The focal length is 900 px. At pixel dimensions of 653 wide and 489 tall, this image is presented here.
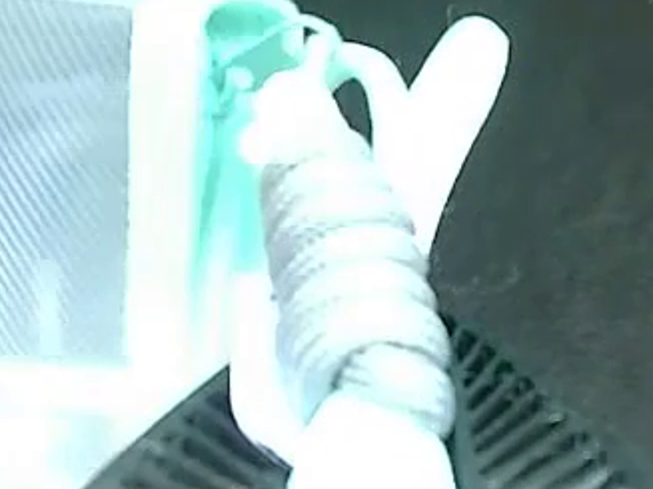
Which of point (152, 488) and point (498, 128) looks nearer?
point (152, 488)

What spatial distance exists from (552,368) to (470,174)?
0.058 metres

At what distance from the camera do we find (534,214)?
24.1cm

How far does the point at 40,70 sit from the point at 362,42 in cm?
7.9

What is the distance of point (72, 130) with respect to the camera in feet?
0.721

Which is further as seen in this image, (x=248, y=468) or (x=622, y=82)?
(x=622, y=82)

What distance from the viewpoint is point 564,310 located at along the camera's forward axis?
0.803 ft

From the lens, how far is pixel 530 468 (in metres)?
0.096

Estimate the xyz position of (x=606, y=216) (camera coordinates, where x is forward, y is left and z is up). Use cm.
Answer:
(24.0, -7.6, 0.7)

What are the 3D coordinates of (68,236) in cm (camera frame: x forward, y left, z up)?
(22.4, 6.1, 0.2)

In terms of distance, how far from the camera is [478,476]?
0.317ft

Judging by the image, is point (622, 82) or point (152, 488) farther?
point (622, 82)

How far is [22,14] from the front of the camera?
0.223 m

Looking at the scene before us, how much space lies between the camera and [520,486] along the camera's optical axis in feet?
0.309

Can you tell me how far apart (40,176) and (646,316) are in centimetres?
16.0

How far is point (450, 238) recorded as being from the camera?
0.798ft

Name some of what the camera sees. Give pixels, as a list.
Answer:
- white wound pull cord (352,256)

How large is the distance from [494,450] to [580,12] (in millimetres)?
164
